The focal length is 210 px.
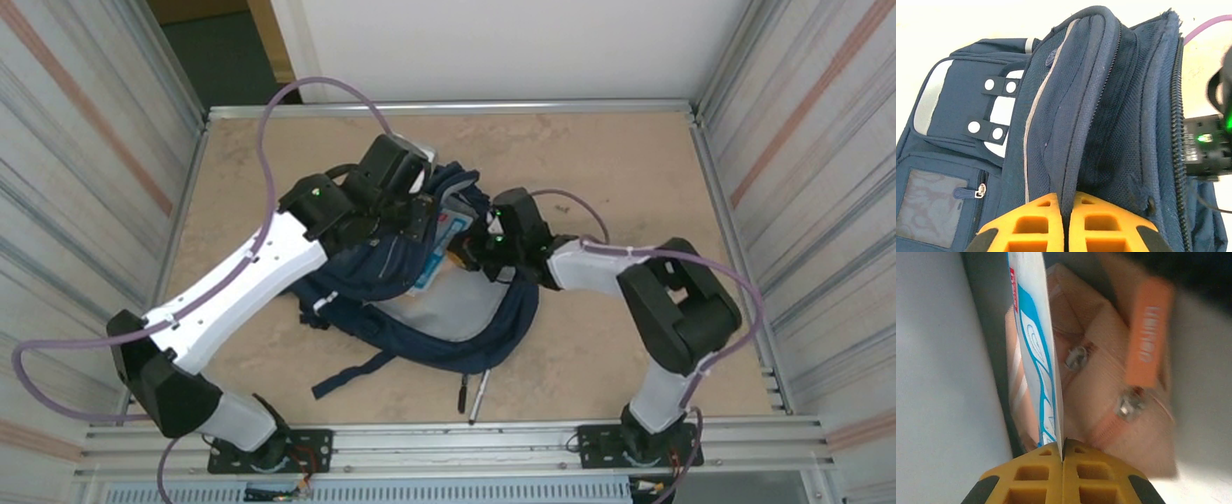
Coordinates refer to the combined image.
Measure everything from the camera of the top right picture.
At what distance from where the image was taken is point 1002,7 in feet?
1.358

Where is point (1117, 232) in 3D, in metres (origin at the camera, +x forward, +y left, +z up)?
(0.060, -0.015, -0.030)

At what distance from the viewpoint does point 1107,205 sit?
7.6cm

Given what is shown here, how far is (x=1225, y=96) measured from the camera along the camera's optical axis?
4.72 inches

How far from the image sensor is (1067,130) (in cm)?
8.2

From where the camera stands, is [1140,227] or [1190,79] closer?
[1140,227]

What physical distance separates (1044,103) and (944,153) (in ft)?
0.797

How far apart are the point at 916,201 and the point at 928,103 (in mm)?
134

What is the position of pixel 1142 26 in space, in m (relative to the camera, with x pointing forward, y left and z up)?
(0.100, -0.037, 0.048)

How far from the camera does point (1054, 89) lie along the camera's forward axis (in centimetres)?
10.7

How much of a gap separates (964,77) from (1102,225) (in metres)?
0.287

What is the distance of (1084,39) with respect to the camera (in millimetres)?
95

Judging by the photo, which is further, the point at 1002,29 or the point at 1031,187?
the point at 1002,29

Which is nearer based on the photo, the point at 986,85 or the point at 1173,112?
the point at 1173,112

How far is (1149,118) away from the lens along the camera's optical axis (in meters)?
0.079

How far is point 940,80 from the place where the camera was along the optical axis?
298 millimetres

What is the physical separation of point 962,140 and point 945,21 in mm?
272
